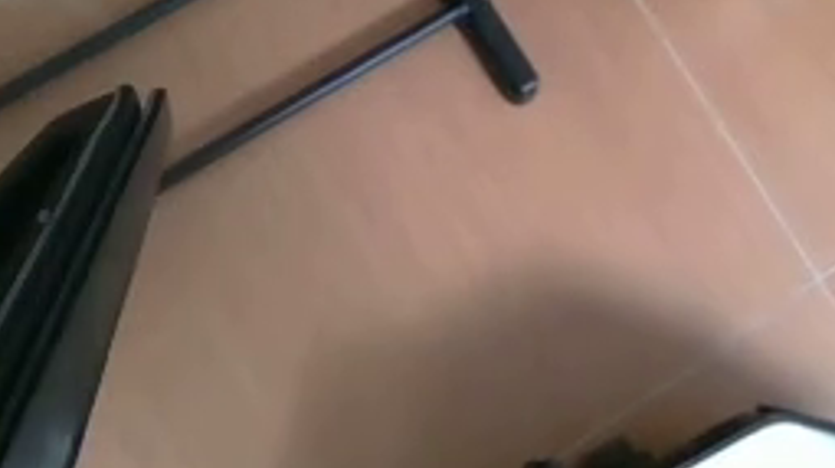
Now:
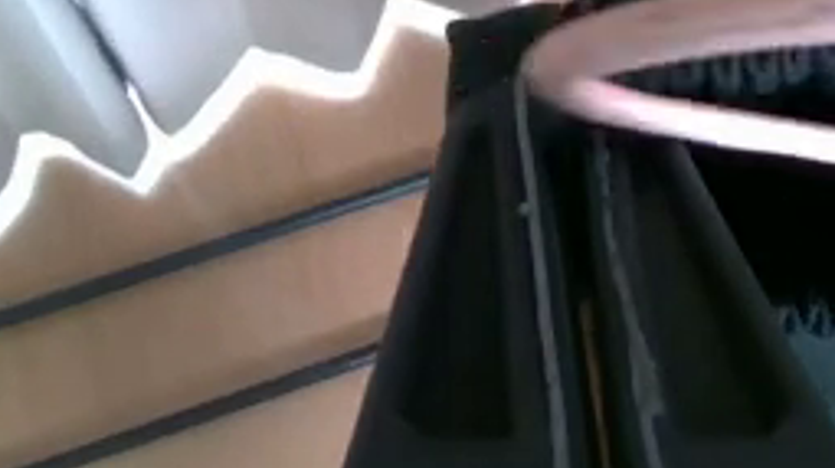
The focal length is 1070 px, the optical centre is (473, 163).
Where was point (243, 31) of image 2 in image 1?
out of view
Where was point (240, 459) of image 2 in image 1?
[167, 239]
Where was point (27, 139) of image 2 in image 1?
out of view
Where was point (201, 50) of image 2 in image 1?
out of view
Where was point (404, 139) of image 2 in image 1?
out of view
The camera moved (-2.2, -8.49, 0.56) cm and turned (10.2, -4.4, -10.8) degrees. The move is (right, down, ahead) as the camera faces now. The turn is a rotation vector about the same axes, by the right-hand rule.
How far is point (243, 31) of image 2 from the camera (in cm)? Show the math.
Match in image 1: out of view, so can't triangulate
Depth: about 116.5 cm
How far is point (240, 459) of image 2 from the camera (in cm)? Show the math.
Match in image 1: (167, 239)
Lens distortion: small
Corrected for the turn = (167, 239) rotated by (-10.2, 4.4, 10.8) degrees = (221, 378)
Parallax in y = 378 - 459 = -81 px
Pixels from centre = 378 - 163 = 215 px
Depth = (focal length * move down - pixels from centre * move ahead) / parallax = (1070 * (-8.49) - 215 * 0.56) / (-81) = (-9084.3 - 120.4) / (-81) = -9204.7 / (-81) = 113.6 cm
